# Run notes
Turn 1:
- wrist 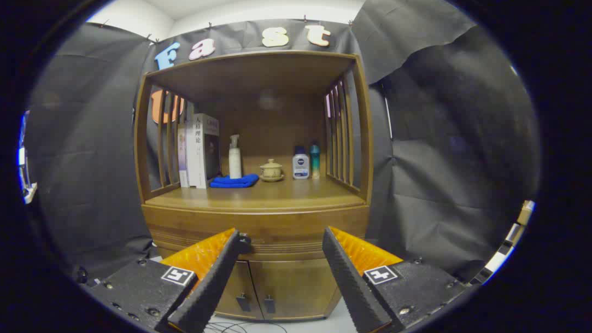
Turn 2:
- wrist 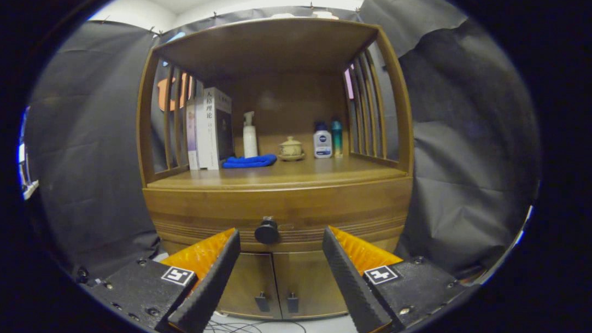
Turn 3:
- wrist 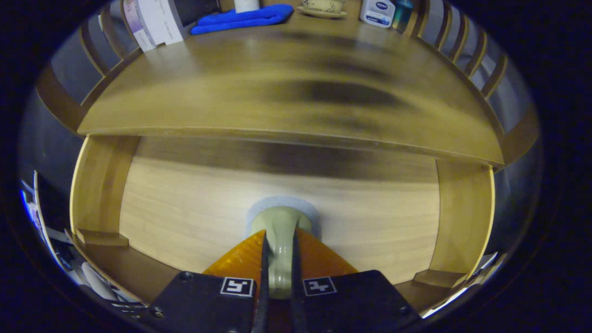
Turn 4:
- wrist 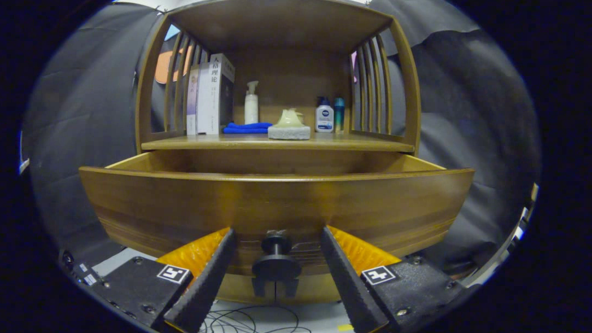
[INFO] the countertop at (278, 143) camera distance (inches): 10.3
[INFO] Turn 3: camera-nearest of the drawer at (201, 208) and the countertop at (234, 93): countertop
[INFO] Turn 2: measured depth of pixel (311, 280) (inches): 12.7
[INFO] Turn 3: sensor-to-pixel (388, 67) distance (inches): 5.0
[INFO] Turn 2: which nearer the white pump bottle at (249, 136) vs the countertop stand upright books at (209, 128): countertop stand upright books
